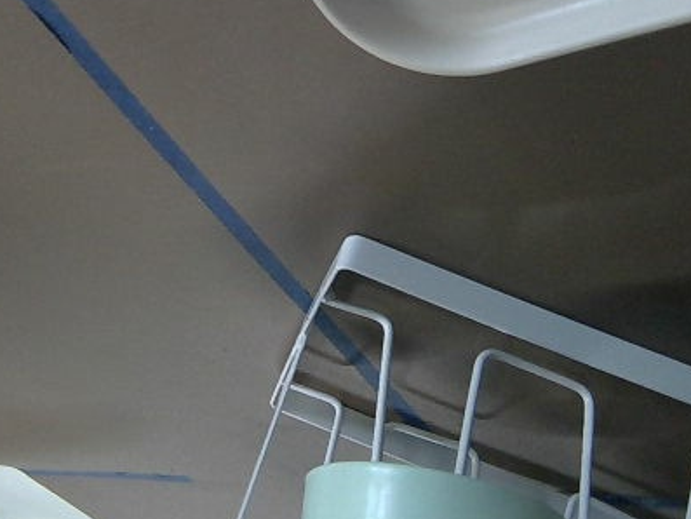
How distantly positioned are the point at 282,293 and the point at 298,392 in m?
0.071

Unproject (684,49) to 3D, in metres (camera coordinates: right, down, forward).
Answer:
(0.078, -0.049, 0.191)

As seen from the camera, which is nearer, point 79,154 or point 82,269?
point 79,154

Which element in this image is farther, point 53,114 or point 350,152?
point 53,114

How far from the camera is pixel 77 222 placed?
0.323 metres

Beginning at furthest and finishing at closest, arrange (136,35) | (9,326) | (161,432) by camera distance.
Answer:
(161,432) > (9,326) > (136,35)

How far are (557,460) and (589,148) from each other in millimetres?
186

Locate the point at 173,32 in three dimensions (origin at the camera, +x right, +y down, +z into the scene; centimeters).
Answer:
(-5.0, -6.6, 22.8)

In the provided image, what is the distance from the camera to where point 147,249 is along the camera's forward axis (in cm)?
32.6

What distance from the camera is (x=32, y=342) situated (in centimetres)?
43.2

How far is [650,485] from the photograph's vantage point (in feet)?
1.173

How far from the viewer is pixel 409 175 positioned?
248mm

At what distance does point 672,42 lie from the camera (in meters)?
0.190

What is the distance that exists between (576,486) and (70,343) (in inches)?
10.10

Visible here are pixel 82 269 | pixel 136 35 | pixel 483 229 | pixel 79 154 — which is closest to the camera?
pixel 136 35

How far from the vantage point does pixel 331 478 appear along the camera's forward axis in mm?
219

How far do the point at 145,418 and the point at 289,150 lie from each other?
26.8cm

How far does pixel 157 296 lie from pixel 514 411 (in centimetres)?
15.8

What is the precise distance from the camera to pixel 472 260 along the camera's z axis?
0.893 feet

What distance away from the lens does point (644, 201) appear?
0.231m

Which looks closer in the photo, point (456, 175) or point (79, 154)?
point (456, 175)

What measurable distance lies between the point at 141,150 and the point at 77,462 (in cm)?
36.8

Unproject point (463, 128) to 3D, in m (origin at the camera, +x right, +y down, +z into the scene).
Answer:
(0.033, -0.037, 0.228)
